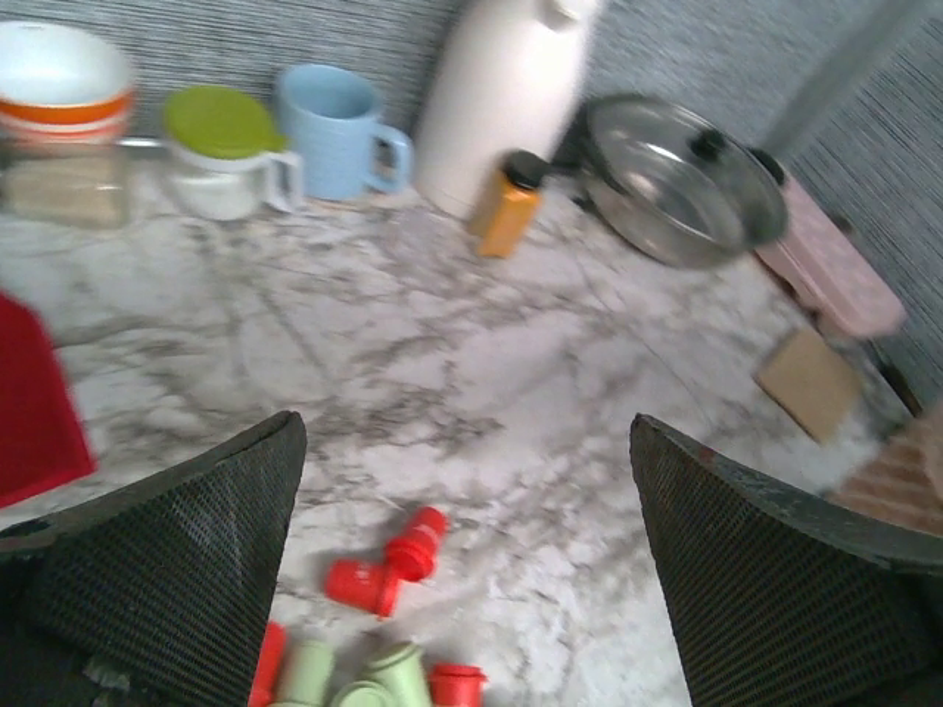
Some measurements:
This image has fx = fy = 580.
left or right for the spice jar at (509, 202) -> right
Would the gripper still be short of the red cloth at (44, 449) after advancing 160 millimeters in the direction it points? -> no
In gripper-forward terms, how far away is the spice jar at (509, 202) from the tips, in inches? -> about 14.5 inches
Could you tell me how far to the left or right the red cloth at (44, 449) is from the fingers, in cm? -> 25.8 centimeters to the left
